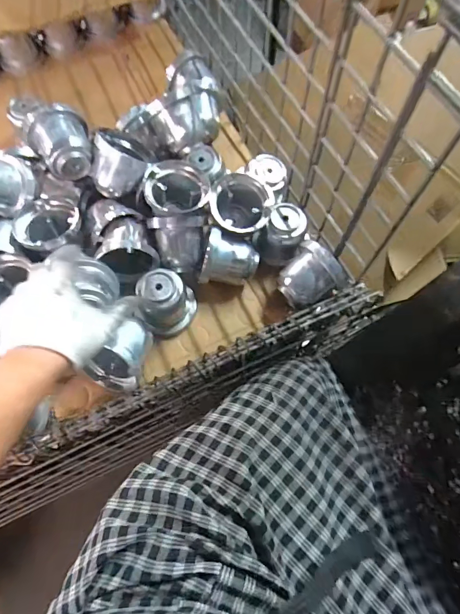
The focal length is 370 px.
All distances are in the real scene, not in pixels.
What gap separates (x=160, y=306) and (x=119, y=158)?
228mm

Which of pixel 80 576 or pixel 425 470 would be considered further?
pixel 425 470

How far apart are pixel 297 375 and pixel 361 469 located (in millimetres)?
141

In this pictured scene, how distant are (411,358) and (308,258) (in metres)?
0.63

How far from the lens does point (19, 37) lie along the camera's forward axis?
2.473ft

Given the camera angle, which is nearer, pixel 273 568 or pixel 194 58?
pixel 273 568

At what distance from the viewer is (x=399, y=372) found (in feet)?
3.28

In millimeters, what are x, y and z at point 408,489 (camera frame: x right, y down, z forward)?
(439, 450, 911)

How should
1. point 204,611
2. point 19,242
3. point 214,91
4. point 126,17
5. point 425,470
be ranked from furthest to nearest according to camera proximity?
point 425,470
point 126,17
point 214,91
point 19,242
point 204,611

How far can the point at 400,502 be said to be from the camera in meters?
0.91

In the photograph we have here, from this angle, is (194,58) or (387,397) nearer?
(194,58)

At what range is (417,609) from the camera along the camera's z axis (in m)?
0.46

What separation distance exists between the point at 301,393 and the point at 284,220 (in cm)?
25.6

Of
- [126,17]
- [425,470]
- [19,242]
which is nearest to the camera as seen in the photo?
[19,242]

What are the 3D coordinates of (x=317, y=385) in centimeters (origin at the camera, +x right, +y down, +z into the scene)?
(12.3, 11.0, 51.7)

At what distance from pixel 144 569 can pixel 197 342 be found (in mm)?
284

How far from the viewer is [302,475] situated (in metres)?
0.45

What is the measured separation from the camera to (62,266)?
1.281 ft

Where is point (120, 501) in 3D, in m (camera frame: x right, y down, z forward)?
(-0.121, 0.215, 0.409)

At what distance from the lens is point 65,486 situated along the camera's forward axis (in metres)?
0.67

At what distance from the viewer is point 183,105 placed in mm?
564

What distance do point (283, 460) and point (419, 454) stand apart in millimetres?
681

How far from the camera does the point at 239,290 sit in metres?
0.59
